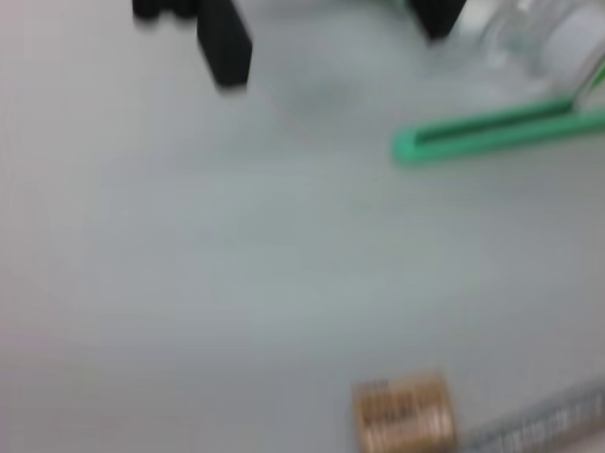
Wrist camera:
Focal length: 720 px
[INFO] estimated 3D distance, the spot at (504,313) to the green art knife near (536,125) (millimeters): 83
[INFO] the spot at (485,425) camera depth (millimeters): 244
[INFO] the spot at (520,106) or the eraser near (402,415) in front: eraser near (402,415)
[INFO] the green art knife near (536,125) z-depth (millimeters): 293
[INFO] the spot at (144,436) distance from viewpoint (millimeters): 261
[INFO] depth at the grey glue stick near (518,435) (millimeters): 236
